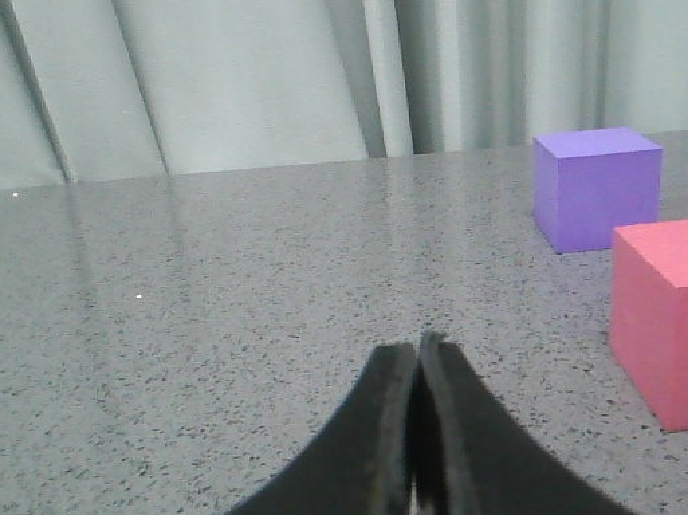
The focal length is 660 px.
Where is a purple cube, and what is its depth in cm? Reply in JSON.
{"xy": [596, 176], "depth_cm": 37.9}
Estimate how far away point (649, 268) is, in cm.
24.0
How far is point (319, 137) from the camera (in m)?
0.64
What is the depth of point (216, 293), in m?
0.38
